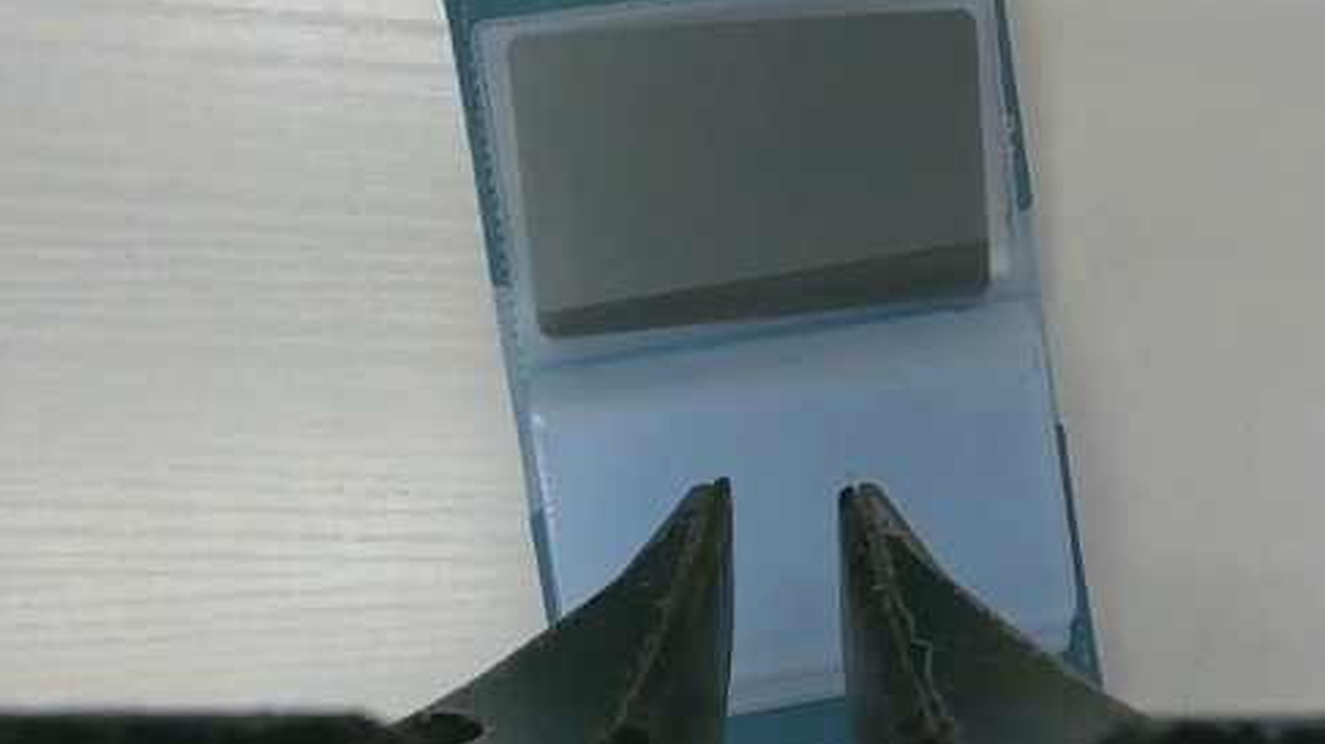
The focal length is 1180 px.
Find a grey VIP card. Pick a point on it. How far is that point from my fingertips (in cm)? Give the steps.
Where the fingertips would meet: at (783, 505), depth ≈ 15.0 cm
Grey VIP card: at (748, 156), depth ≈ 21.4 cm
Forward = object depth - fingertip depth = 21.4 - 15.0 = 6.4 cm
Right of the fingertips ≈ -0.7 cm
Down from the fingertips ≈ -5.6 cm
Distance = √(forward² + right² + down²) = √(6.4² + (-0.7)² + (-5.6)²) = 8.5 cm
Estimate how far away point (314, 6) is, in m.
0.214
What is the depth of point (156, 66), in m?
0.210
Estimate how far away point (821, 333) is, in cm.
21.9
